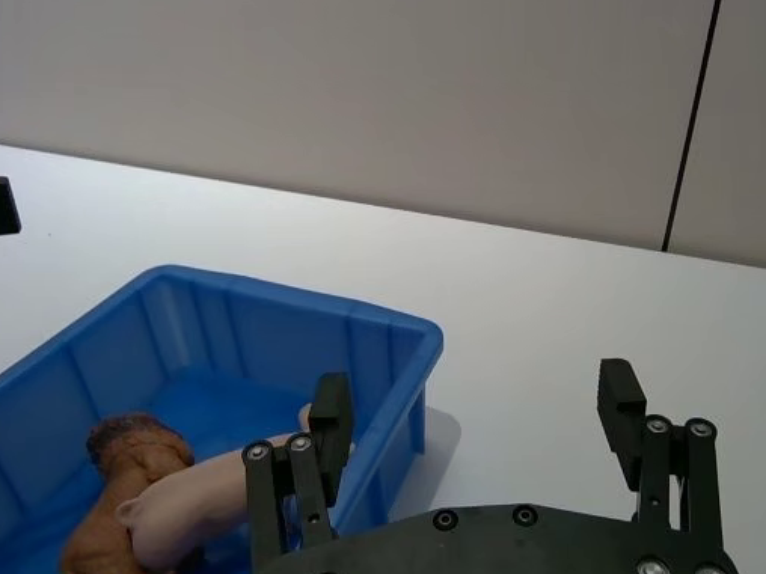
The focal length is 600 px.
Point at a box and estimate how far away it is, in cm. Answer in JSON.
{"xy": [279, 308], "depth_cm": 31.6}
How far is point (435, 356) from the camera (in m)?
0.28
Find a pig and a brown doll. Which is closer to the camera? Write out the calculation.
Pig: pixel (202, 490), depth ≈ 23.6 cm
Brown doll: pixel (119, 452), depth ≈ 26.8 cm
Compare the depths: 23.6 < 26.8
Answer: pig
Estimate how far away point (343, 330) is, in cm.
30.9
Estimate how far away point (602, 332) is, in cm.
40.3
